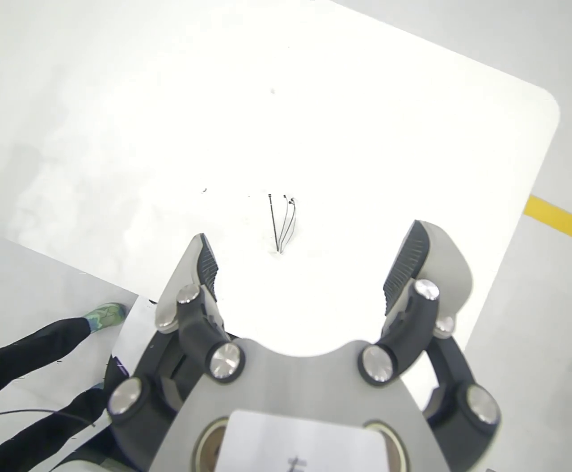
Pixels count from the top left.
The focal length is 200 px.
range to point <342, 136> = 34.9 cm.
